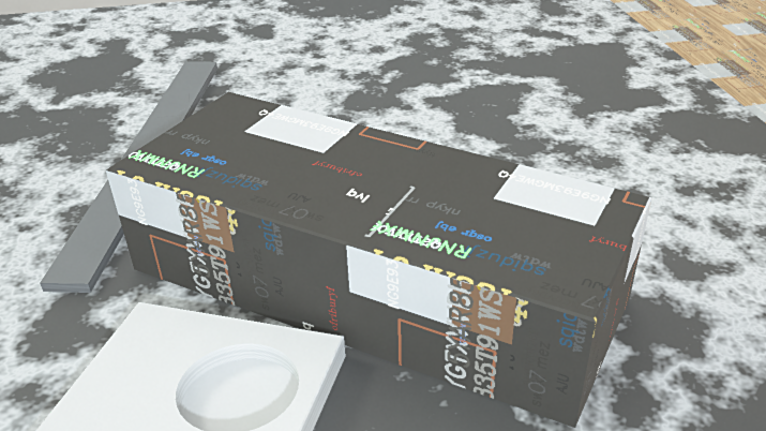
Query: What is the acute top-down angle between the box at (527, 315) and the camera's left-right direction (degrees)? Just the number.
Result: 29
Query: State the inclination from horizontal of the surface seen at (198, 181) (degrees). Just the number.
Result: 0
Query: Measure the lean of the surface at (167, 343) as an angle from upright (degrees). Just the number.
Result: 90
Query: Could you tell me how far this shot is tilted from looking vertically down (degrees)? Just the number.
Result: 55
